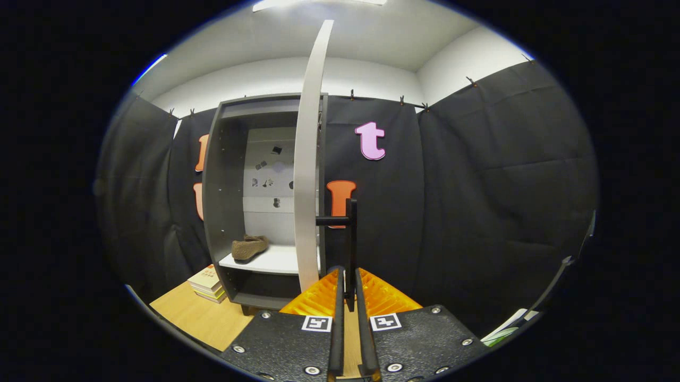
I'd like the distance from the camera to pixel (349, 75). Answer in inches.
44.0 in
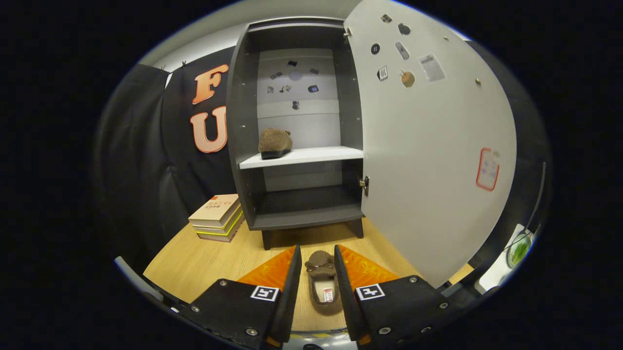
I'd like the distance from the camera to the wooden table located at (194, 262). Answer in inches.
13.4 in
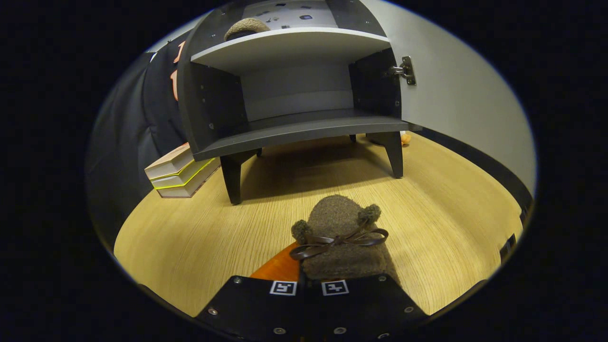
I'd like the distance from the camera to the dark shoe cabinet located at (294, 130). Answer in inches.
7.6 in
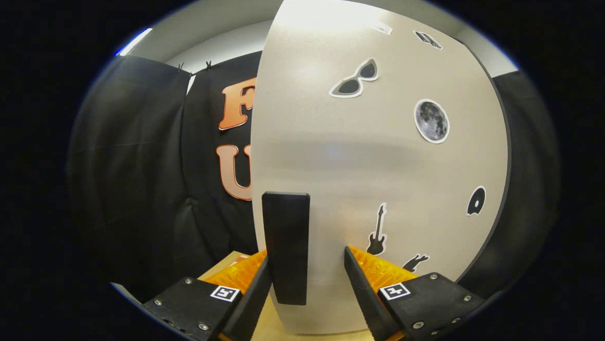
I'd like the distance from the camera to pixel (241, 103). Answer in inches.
30.2 in
